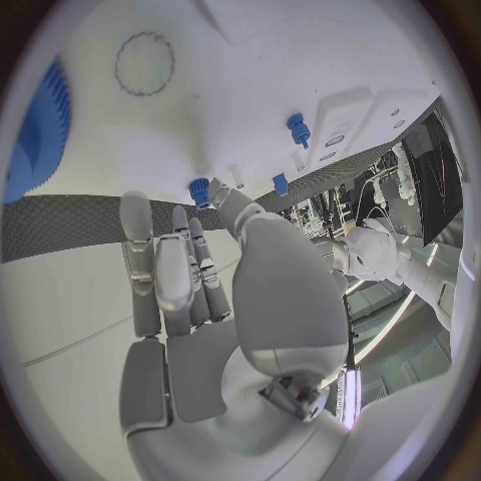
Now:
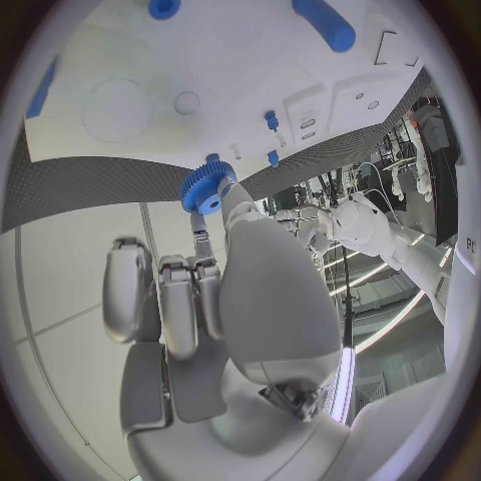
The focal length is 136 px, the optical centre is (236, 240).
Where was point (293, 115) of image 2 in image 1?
[325, 127]
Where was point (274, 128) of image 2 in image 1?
[303, 142]
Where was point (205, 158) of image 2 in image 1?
[191, 186]
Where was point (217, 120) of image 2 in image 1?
[214, 120]
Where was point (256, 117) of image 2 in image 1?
[276, 122]
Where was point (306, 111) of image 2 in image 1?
[341, 123]
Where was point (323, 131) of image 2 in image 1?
[343, 152]
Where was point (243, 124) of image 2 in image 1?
[254, 133]
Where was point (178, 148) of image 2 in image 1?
[146, 172]
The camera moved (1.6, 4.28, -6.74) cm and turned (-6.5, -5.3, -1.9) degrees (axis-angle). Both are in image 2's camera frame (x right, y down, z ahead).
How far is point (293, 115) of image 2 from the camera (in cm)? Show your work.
Match in image 1: (325, 127)
Lens distortion: too large to triangulate
Estimated depth ~ 13.9 cm
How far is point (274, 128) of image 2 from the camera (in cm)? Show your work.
Match in image 1: (303, 142)
Lens distortion: too large to triangulate
Estimated depth ~ 14.4 cm
